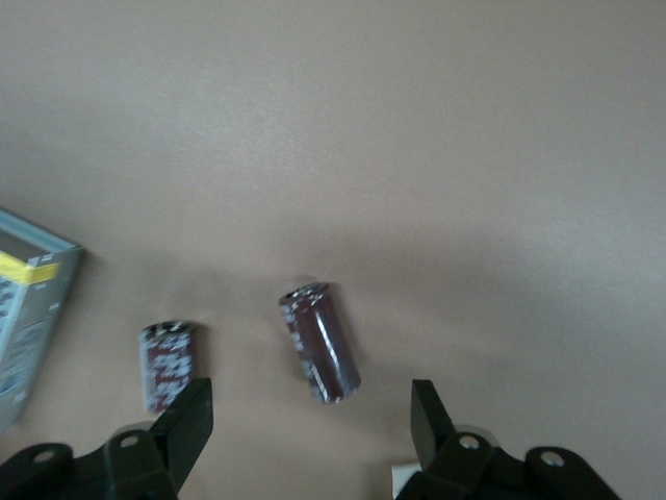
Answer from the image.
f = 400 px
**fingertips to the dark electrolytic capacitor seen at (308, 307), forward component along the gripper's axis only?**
approximately 6.0 cm

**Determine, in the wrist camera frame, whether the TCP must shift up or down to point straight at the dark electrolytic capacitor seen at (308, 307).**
up

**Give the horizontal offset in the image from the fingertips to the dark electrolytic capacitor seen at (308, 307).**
left 0.5 cm

